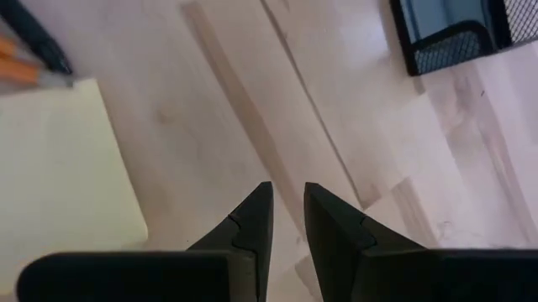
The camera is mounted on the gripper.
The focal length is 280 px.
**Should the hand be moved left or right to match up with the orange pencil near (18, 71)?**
left

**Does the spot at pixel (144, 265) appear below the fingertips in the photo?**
yes

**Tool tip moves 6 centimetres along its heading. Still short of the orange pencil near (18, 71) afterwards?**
no

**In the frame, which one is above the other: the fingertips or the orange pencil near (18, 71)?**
the orange pencil near (18, 71)

